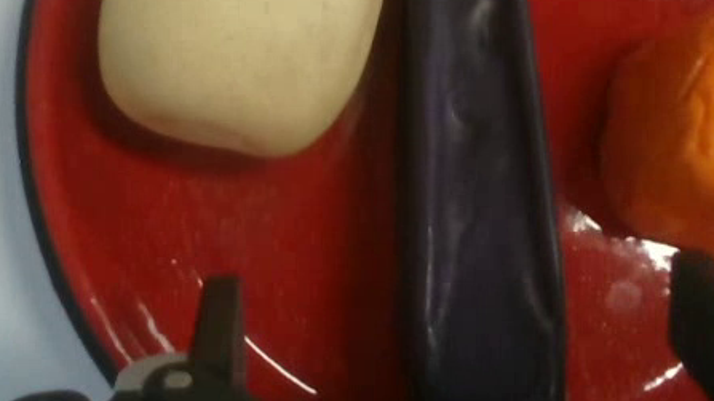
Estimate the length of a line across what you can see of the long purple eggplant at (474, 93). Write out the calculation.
Actual span ≈ 3.2 cm
Edge pixels: (405, 96), (539, 91)
Span in pixels = √((539 - 405)² + (96 - 91)²) = 134 px
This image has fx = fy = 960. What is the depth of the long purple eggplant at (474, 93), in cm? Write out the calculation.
Distance = focal length × actual span / span in pixels = 960 × 3.2 / 134 = 22.9 cm
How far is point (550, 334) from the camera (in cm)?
22.0
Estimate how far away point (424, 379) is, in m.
0.22
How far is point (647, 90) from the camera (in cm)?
23.7
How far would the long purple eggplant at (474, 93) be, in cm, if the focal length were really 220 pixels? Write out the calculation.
Distance = focal length × actual span / span in pixels = 220 × 3.2 / 134 = 5.3 cm
